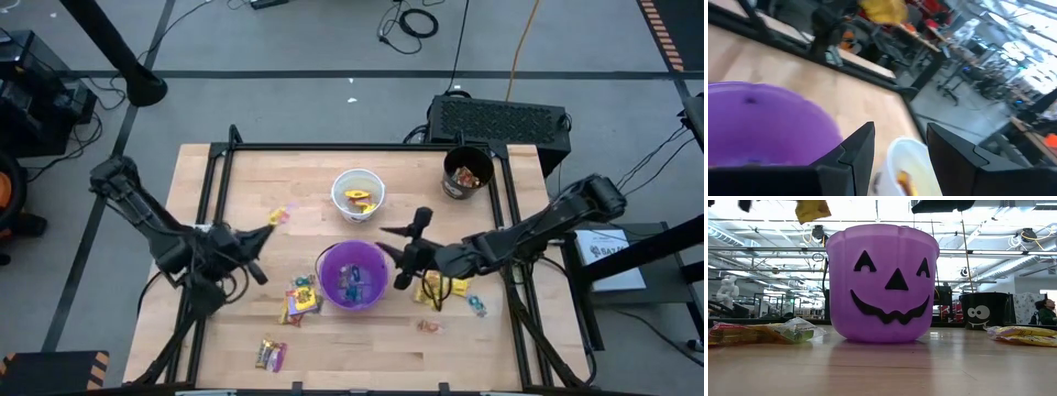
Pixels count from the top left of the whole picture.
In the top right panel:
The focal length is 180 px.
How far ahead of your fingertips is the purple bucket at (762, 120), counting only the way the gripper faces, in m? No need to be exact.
0.12
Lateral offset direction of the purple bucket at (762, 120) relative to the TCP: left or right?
left
